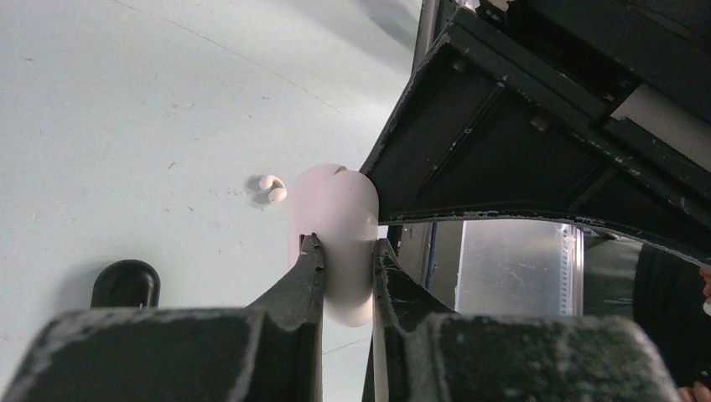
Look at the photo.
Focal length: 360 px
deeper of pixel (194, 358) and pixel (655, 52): Pixel (655, 52)
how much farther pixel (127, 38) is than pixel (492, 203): 16 centimetres
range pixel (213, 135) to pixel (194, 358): 31 centimetres
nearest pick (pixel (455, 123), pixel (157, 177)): Pixel (455, 123)
